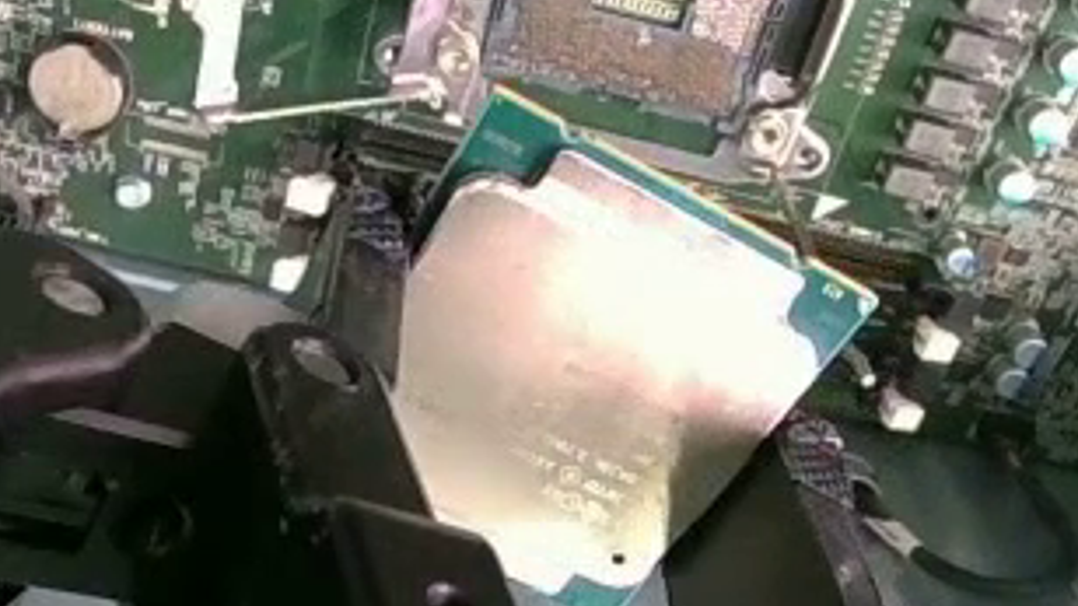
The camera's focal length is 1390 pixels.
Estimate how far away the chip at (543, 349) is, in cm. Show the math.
True size ≈ 4.2 cm
Edges: (408, 271), (744, 465)
Size in pixels = √((744 - 408)² + (465 - 271)²) = 388 px
Depth = focal length · true size / size in pixels = 1390 · 4.2 / 388 = 15.0 cm
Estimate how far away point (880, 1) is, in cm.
28.9
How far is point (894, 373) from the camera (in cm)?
32.8
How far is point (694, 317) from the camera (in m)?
0.142
